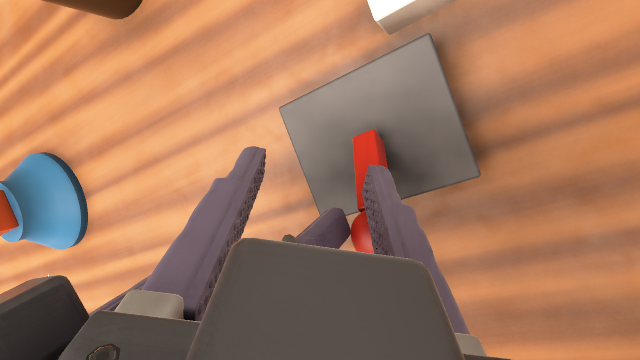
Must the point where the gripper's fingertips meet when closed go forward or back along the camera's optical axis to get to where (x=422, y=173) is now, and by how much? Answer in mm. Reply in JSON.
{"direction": "forward", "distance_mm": 36}

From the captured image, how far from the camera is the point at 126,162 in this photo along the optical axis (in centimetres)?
33.8

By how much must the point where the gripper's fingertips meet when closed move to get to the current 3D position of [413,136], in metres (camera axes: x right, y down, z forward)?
(0.060, -0.022, 0.034)

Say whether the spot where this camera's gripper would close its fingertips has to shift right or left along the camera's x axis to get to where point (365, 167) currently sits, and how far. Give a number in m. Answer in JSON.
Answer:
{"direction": "right", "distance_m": 0.028}

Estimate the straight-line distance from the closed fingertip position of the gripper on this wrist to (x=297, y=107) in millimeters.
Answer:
76

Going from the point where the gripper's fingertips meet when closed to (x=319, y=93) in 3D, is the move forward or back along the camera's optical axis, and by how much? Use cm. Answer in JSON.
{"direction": "forward", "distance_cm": 5.1}

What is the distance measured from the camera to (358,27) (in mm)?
225

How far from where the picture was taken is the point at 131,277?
0.373m

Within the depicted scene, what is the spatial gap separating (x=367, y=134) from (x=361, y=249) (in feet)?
0.244

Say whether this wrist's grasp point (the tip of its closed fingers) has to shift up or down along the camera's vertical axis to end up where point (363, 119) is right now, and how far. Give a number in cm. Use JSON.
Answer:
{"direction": "up", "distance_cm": 3.5}

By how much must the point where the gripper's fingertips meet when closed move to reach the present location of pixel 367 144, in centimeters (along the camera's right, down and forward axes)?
(3.1, -1.7, 2.7)

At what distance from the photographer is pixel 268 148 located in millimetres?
271

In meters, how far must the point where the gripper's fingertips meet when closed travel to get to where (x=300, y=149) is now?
0.068

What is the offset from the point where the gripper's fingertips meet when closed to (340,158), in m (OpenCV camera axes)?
(0.016, -0.010, 0.054)

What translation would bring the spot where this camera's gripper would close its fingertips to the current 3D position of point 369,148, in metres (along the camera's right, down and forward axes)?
(0.032, -0.014, 0.024)

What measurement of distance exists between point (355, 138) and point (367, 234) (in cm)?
7.0

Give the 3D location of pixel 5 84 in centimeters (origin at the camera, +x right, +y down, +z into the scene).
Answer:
(-37.6, -11.4, 39.0)

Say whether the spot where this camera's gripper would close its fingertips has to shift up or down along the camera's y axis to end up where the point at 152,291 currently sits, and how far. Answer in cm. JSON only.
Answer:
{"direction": "down", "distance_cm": 3.0}

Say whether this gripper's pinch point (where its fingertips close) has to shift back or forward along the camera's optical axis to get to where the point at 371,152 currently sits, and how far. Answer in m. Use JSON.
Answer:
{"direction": "forward", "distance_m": 0.022}
